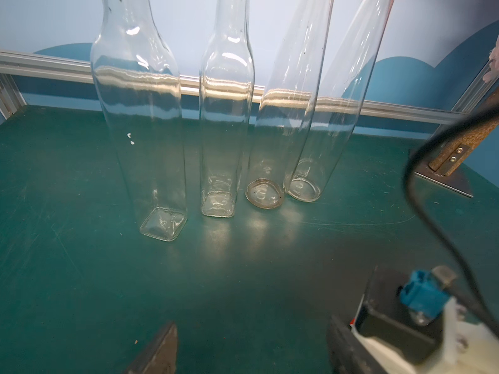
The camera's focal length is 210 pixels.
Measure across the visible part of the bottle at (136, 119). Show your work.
True size ≈ 6.2 cm
Opposite edges: (108, 128), (180, 107)
Size in the image = sqrt((180 - 108)^2 + (128 - 107)^2) = 75 px
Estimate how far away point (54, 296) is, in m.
0.209
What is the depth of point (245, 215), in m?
0.325
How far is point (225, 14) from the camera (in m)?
0.177
